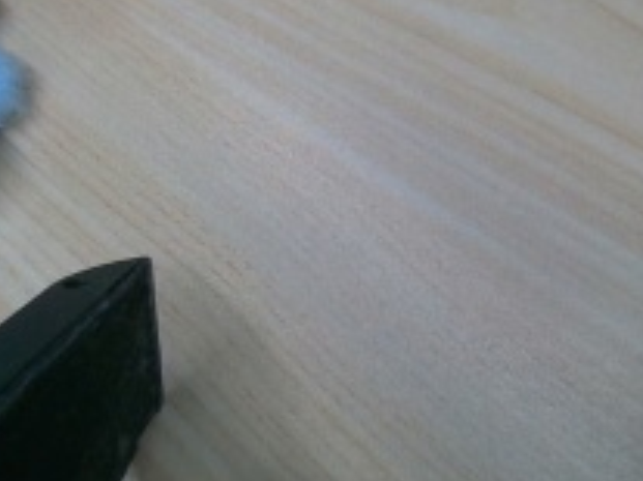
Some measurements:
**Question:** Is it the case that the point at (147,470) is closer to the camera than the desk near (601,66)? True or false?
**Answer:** true

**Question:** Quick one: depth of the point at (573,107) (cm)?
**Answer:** About 12.0 cm.

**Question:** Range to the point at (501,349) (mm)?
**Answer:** Looks like 101 mm.

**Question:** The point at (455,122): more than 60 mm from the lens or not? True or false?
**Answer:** true

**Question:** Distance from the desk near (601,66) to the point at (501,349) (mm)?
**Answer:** Around 61 mm.

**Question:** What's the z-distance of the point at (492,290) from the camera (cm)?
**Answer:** I'd estimate 10.5 cm.

